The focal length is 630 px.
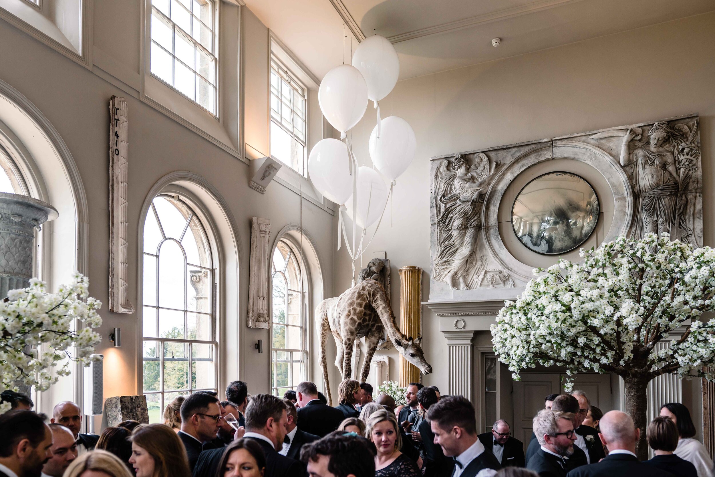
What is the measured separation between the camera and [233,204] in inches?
359

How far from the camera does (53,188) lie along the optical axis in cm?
621

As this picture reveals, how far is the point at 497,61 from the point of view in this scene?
11.6 m

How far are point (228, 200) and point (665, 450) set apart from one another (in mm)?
6603

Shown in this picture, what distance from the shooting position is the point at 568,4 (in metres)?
9.95

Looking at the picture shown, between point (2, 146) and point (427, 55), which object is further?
point (427, 55)

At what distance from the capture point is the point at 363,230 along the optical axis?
7.99 metres

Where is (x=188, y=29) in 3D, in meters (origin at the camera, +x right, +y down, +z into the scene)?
(-2.39, -2.96, 8.89)

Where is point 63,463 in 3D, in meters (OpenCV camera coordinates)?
(-1.44, 1.11, 3.08)

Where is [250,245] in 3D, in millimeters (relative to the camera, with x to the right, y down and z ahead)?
(-1596, 107, 9383)

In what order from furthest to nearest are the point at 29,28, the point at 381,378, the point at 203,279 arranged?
1. the point at 381,378
2. the point at 203,279
3. the point at 29,28

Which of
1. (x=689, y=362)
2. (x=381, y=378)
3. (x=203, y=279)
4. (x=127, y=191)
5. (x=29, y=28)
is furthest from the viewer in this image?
(x=381, y=378)

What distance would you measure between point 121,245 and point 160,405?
7.20 ft

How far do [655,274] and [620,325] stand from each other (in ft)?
1.67

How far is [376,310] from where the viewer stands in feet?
27.9

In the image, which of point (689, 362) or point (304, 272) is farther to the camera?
point (304, 272)

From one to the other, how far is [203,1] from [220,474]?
27.3 feet

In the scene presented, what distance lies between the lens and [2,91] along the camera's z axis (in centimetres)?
548

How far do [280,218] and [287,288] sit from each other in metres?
1.44

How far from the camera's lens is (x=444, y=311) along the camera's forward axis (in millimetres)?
10977

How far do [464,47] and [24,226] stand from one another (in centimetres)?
885

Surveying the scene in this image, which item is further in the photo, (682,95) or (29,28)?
(682,95)

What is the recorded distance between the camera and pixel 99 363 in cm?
596
